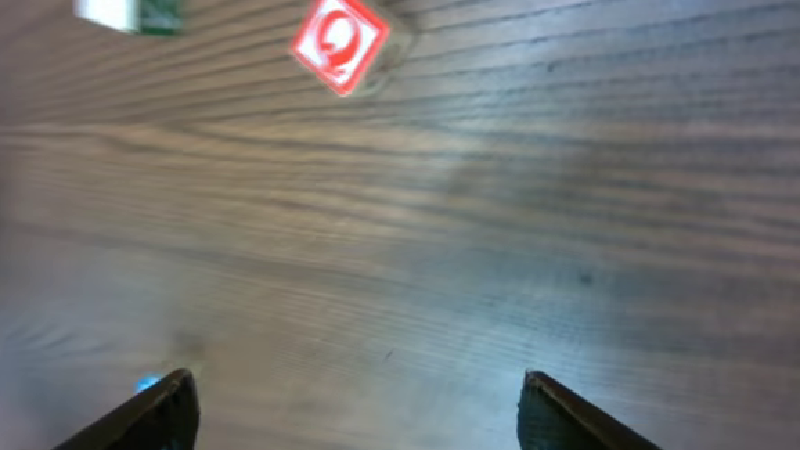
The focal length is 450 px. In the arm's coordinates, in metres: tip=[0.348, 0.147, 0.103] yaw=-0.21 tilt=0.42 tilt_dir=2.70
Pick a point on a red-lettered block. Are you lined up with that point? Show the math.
Red-lettered block: pixel (352, 43)
Going straight down, the gripper lands at: (462, 231)
Error right in the picture ≈ -0.038 m
Error up in the picture ≈ 0.075 m
Picture right, in the arm's axes = (cos(yaw), sin(yaw)) = (cos(-0.21), sin(-0.21)) = (0.978, -0.208)
Picture up, in the arm's axes = (-sin(yaw), cos(yaw)) = (0.208, 0.978)
Move = error right × picture right + error up × picture up = -0.038 × (0.978, -0.208) + 0.075 × (0.208, 0.978) = (-0.022, 0.081) m
Goal = tip + move = (0.348, 0.147) + (-0.022, 0.081) = (0.326, 0.228) m
Length of the move = √((-0.022)² + 0.081²) = 0.084 m
Lined up (within 0.02 m)? 0.084 ≥ 0.02, so no
